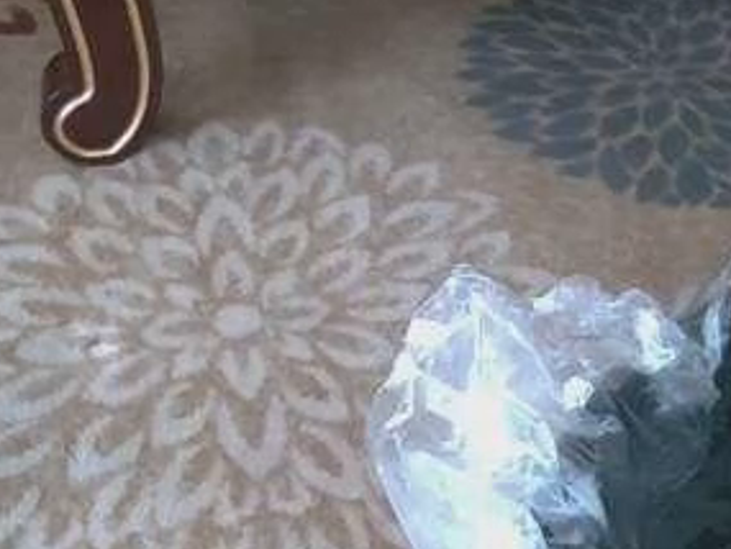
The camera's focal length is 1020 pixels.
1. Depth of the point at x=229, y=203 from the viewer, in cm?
Approx. 79.3 centimetres.
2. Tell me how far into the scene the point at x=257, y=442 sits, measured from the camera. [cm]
Approx. 62.9 centimetres.
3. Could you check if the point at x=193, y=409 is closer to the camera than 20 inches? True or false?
False.
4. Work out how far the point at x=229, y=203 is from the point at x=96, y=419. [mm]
Approx. 218 millimetres.
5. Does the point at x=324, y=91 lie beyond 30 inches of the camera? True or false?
True.
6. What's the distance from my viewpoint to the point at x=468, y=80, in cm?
Approx. 92.1 centimetres.
